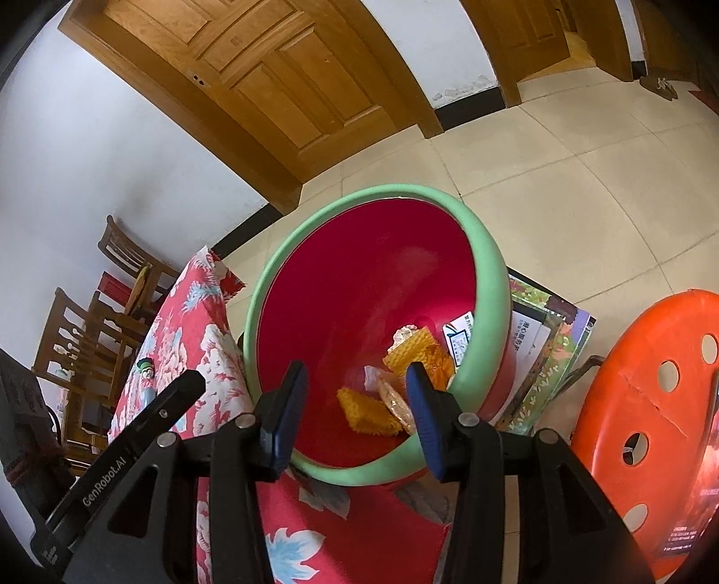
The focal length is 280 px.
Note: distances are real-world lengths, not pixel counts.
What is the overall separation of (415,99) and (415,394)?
1261 mm

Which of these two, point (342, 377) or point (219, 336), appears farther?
point (342, 377)

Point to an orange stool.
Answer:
[652,395]

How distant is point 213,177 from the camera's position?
4.110 feet

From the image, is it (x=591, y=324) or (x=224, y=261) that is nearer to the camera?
(x=591, y=324)

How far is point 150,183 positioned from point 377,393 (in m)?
1.699

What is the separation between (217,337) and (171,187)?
59.98 inches

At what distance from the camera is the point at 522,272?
636 mm

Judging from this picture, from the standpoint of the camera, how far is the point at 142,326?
1.232 meters

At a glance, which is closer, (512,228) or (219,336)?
(219,336)

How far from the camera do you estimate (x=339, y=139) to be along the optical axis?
4.329 ft

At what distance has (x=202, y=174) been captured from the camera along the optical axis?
48.16 inches

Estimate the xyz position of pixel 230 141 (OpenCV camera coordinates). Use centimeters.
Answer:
(-64.2, -79.3, 113.2)

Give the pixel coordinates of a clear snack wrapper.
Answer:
(396, 400)

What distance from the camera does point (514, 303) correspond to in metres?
0.355

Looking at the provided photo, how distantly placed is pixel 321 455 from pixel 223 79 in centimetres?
157.4

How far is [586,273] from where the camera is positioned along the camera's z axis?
523 mm

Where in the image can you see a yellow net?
(366, 411)

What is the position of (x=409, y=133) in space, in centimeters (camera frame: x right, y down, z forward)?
(26.9, -84.6, 122.4)

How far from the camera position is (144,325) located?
4.115 feet
